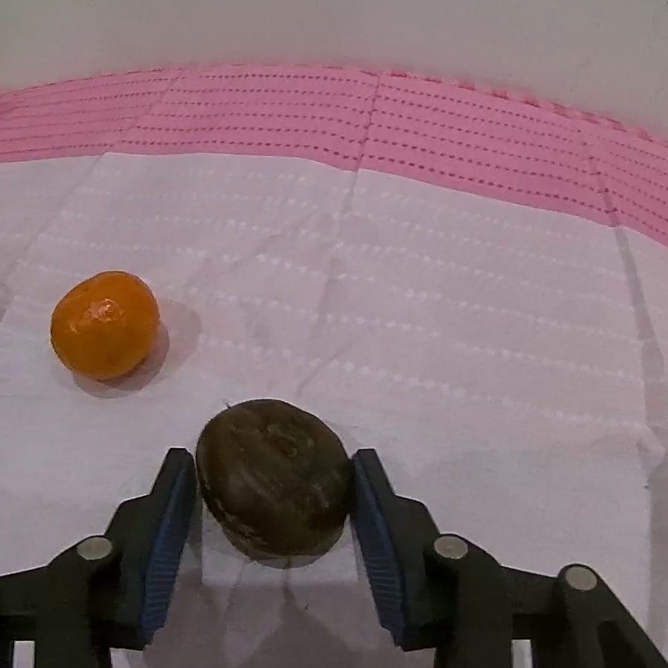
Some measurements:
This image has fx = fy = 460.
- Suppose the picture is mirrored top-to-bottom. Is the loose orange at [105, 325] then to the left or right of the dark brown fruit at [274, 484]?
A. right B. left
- B.
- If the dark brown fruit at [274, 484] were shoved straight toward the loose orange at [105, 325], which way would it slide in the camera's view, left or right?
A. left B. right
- A.
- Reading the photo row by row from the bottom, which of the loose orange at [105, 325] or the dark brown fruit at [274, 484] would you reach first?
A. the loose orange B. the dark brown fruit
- B.
